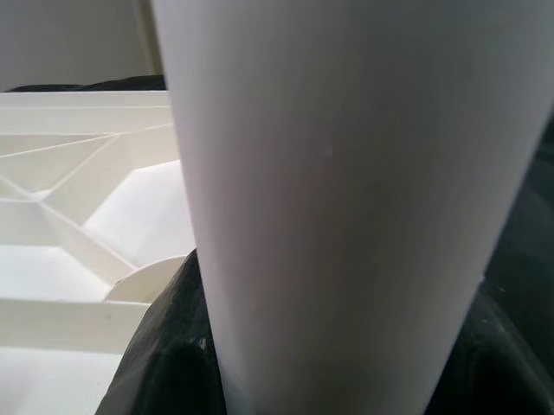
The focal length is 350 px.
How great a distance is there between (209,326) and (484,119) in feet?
0.17

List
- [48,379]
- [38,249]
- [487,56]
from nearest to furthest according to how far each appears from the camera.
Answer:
1. [487,56]
2. [48,379]
3. [38,249]

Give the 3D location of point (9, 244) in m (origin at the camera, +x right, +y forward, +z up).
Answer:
(-0.146, 0.190, -0.023)

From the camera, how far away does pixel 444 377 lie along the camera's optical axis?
0.200ft

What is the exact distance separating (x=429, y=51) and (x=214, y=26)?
26mm

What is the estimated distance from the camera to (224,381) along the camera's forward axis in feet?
0.20

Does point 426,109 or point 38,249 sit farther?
point 38,249

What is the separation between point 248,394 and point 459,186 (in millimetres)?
48

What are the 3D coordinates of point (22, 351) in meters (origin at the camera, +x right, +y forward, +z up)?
(-0.096, 0.131, -0.056)

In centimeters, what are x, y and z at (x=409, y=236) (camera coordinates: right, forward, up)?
(1.9, 5.0, -0.5)

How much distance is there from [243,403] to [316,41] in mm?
59

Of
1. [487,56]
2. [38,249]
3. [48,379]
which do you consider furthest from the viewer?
[38,249]

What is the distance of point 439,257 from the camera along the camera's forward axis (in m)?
0.05

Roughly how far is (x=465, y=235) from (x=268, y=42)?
39 millimetres

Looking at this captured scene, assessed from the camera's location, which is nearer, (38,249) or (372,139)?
(372,139)

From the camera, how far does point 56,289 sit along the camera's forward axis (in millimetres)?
162

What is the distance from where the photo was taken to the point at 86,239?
18.5 cm

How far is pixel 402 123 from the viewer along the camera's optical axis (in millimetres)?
43

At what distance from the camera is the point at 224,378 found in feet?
0.20

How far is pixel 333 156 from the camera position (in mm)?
45

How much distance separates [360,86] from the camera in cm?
4.2

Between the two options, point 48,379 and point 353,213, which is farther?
point 48,379

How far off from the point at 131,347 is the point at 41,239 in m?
0.17
